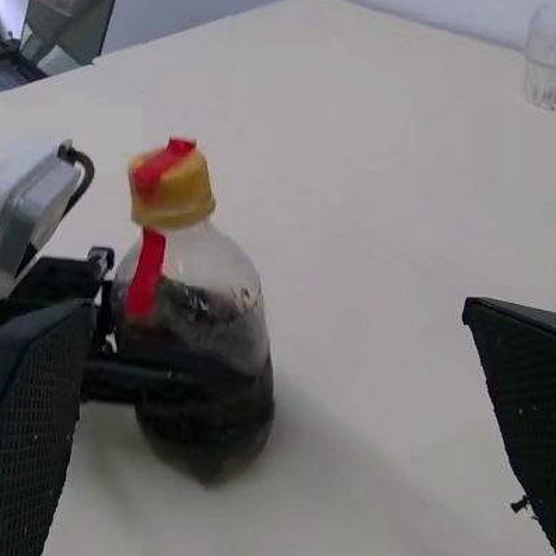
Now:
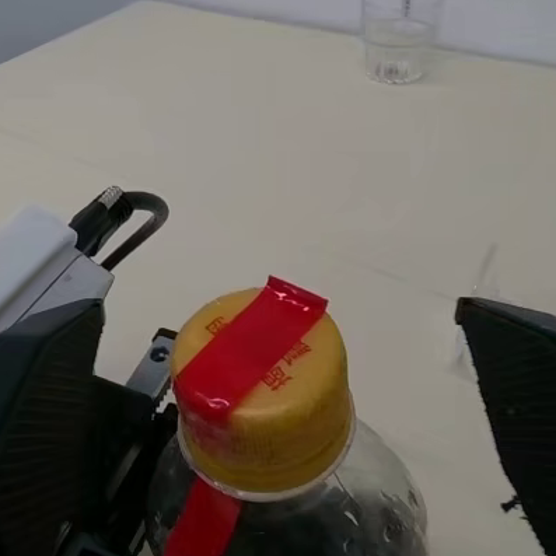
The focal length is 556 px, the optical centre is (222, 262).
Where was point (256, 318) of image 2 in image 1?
moved
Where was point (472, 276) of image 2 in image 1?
out of view
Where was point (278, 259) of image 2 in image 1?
[365, 261]
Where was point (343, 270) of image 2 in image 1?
[429, 286]
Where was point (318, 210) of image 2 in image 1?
[423, 223]
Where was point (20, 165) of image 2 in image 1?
[157, 130]
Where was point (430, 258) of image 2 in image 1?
[528, 294]
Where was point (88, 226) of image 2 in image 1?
moved
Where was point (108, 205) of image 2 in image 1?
moved
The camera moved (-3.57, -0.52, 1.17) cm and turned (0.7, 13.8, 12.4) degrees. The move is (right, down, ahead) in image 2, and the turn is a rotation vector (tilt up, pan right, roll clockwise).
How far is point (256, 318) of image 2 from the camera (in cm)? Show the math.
Match in image 1: it moved, so can't triangulate
Depth: about 9.8 cm
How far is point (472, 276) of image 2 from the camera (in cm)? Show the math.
Match in image 1: out of view, so can't triangulate
Depth: about 36.9 cm
